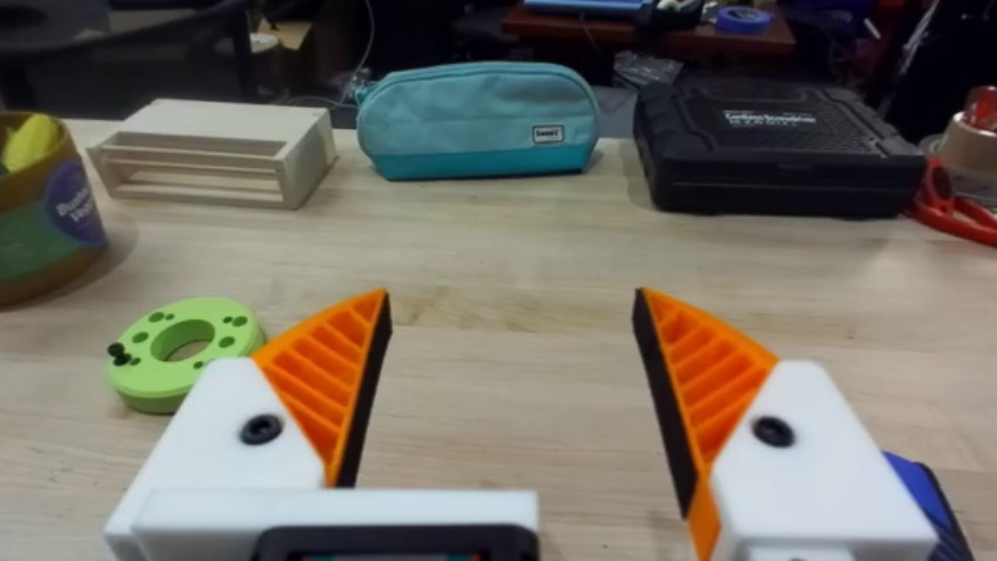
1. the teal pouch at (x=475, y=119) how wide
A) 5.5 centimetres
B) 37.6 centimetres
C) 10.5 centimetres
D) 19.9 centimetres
C
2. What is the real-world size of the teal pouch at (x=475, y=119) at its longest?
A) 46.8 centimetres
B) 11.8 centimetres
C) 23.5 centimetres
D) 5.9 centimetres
C
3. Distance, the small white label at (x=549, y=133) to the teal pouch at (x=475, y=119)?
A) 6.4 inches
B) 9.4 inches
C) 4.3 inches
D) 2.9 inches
D
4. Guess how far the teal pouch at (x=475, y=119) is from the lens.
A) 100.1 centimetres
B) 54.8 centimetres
B
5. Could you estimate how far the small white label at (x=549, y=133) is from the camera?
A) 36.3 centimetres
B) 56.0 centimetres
B
